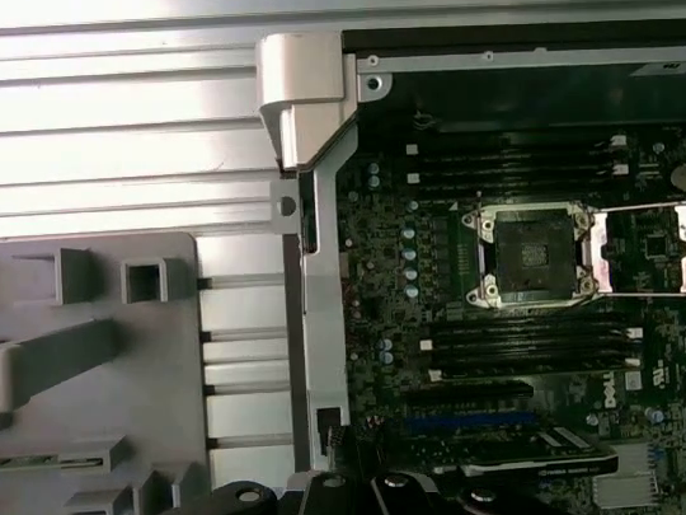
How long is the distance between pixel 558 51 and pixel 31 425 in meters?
0.410

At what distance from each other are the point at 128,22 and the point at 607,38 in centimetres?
33.0

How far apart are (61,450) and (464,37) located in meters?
0.377

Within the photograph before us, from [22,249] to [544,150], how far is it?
0.390m

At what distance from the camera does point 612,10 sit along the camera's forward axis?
1.284 feet

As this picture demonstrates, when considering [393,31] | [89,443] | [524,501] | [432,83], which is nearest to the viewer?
[524,501]

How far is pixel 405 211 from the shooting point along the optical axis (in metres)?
0.364

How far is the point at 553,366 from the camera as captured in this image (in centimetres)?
36.4

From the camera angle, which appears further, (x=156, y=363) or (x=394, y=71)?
(x=156, y=363)

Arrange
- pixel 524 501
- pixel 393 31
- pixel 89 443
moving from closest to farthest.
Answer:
pixel 524 501 → pixel 393 31 → pixel 89 443

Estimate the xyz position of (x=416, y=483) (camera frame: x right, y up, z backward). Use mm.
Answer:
(16, -49, -111)

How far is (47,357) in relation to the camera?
26.7cm

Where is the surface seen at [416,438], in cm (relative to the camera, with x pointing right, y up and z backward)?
(4.9, -12.1, -34.1)

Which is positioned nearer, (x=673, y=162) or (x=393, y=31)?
(x=393, y=31)

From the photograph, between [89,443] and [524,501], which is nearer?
[524,501]

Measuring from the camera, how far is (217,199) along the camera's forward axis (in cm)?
37.6

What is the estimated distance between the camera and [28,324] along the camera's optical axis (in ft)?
1.180

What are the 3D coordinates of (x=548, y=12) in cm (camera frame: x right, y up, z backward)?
(15.8, 18.9, -38.8)

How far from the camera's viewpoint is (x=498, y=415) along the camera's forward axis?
36.3cm

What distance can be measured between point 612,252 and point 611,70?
0.178 m

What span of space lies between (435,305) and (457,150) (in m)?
0.113

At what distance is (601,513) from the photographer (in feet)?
1.211

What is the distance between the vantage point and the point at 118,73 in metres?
0.373
